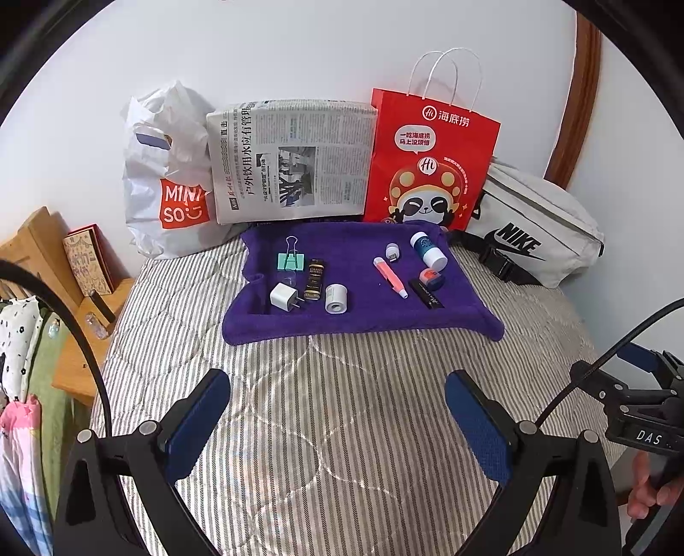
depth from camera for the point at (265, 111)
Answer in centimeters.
It's about 31.8 cm away.

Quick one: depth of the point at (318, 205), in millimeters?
Maybe 434 mm.

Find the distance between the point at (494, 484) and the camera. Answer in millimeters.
It's roughly 208 mm from the lens.

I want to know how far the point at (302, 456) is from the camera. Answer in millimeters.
237 mm.

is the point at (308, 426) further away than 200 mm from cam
yes

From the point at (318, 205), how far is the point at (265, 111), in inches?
I get 7.4 in.

